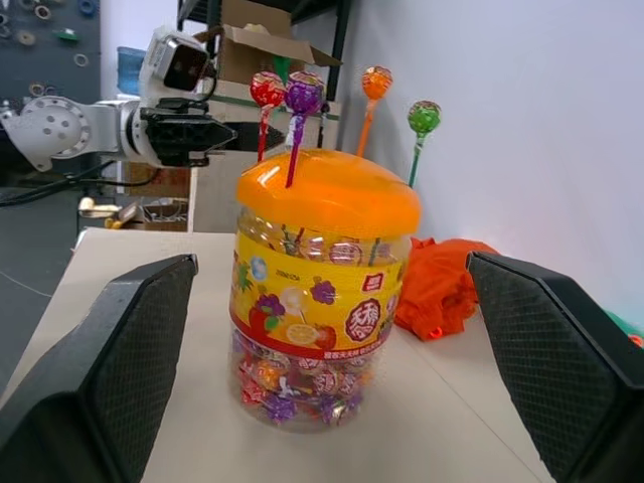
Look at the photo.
Locate the jar and estimate the distance from the camera (meters). -> (x=322, y=303), 0.293 m
What distance is the point at (x=242, y=428) from the camera at? Tell me briefly. -> Somewhere near 0.327 m.
I want to know how far the point at (x=464, y=434) is from the camera. Tell me briefly. -> It's 0.363 m away.
